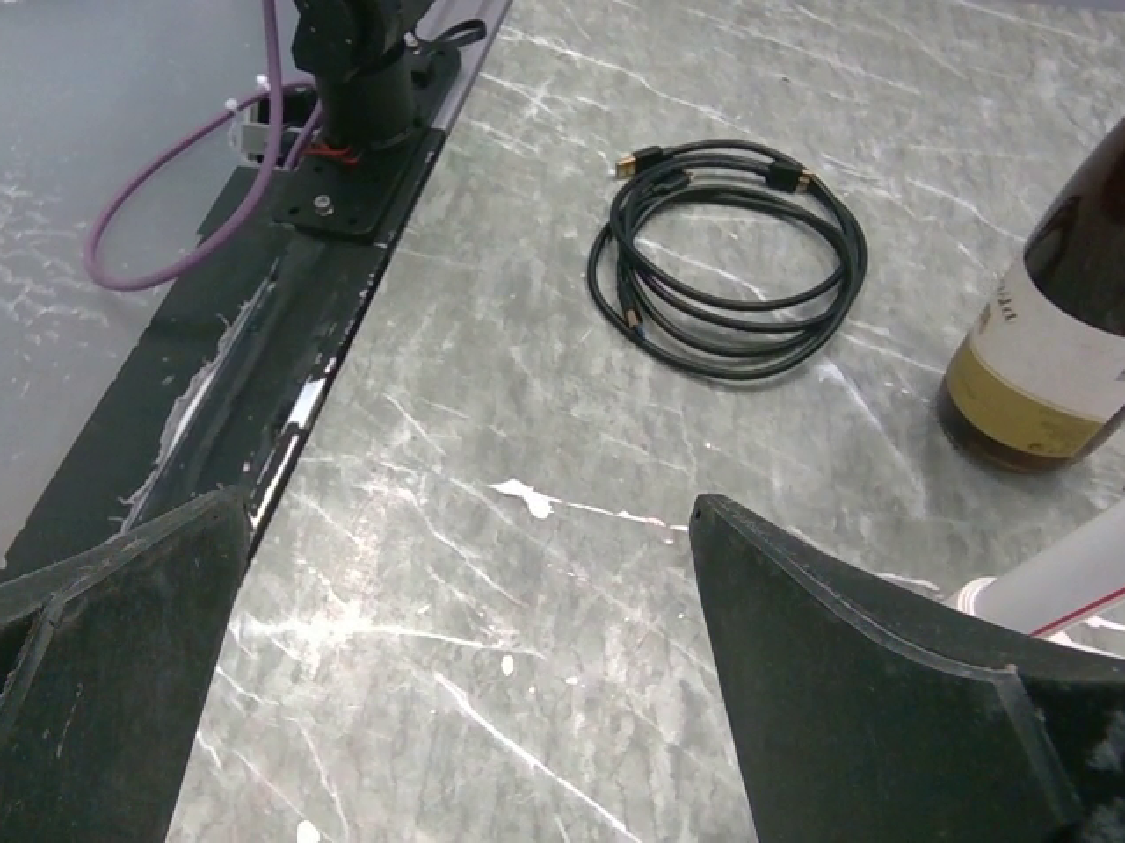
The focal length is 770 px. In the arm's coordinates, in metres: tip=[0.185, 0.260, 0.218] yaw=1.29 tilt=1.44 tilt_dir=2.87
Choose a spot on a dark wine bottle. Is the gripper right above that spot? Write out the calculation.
Dark wine bottle: at (1103, 311)
Going straight down, the gripper lands at: (499, 724)
Error right in the image ~ 0.236 m
Error up in the image ~ 0.126 m
Image right, in the arm's axes = (cos(yaw), sin(yaw)) = (cos(1.29), sin(1.29)) = (0.277, 0.961)
Image up, in the arm's axes = (-sin(yaw), cos(yaw)) = (-0.961, 0.277)
Move = error right * image right + error up * image up = 0.236 * (0.277, 0.961) + 0.126 * (-0.961, 0.277) = (-0.056, 0.262) m
New position = tip + move = (0.185, 0.260) + (-0.056, 0.262) = (0.129, 0.522) m
Length of the move = sqrt((-0.056)**2 + 0.262**2) = 0.268 m
Lined up (within 0.02 m)? 0.268 >= 0.02, so no
